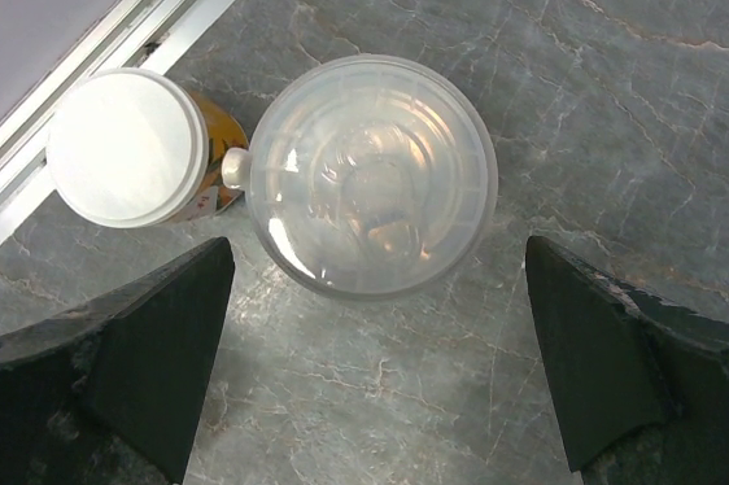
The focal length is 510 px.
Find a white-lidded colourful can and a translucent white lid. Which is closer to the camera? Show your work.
White-lidded colourful can: pixel (138, 144), depth ≈ 20.2 cm
Translucent white lid: pixel (371, 196), depth ≈ 13.1 cm
Comparison: 13.1 < 20.2
Answer: translucent white lid
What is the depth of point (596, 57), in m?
0.270
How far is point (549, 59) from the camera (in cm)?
27.1
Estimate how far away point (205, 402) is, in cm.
27.1
